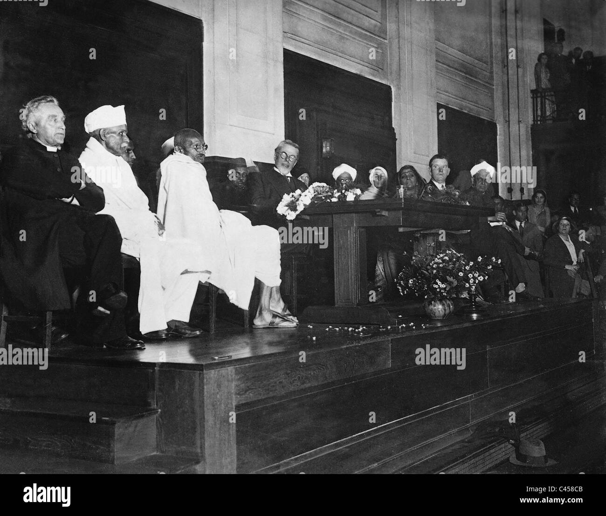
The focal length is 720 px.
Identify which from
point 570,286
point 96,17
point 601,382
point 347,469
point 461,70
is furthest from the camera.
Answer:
point 461,70

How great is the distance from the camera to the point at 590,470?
3826 mm

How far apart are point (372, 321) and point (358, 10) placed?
5055 millimetres

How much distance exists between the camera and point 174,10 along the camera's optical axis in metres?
5.77

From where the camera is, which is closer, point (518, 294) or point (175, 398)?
point (175, 398)

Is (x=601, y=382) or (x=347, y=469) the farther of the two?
(x=601, y=382)

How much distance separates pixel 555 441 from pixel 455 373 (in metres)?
0.76

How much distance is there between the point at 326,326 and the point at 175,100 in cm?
240

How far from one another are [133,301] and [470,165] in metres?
8.05

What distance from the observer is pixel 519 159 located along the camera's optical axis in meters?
12.1

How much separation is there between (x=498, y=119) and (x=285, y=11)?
229 inches

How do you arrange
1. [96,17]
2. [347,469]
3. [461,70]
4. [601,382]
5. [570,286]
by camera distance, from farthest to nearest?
[461,70] > [570,286] > [601,382] > [96,17] > [347,469]

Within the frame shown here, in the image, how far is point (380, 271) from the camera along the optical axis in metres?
5.88

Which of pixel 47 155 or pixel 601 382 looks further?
pixel 601 382

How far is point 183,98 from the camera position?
5.91 m

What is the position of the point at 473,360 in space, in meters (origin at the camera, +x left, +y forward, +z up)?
(-1.16, 4.86, -0.69)

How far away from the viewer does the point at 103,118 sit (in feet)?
13.8

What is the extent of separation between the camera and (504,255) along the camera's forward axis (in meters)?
6.88

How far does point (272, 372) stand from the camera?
3277 millimetres

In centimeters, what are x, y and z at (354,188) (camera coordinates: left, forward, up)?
(-38, 522, 51)

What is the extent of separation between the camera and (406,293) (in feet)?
17.8

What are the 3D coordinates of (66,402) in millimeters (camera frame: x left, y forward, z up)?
(1055, 3195, -646)

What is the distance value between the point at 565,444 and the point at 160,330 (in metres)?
2.61
